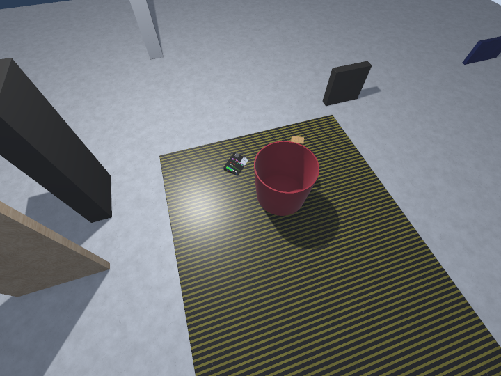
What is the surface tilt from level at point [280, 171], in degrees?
83 degrees

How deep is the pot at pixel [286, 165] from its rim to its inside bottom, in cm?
19.5cm

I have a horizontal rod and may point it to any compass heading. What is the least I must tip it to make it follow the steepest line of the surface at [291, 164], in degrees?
86 degrees

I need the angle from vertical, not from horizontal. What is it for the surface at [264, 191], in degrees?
4 degrees

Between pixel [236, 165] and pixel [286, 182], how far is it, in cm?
23.6cm

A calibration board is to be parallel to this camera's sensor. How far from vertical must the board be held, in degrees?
58 degrees

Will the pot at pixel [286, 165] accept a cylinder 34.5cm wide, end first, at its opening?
no

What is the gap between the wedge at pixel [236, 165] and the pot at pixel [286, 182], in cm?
10.2cm

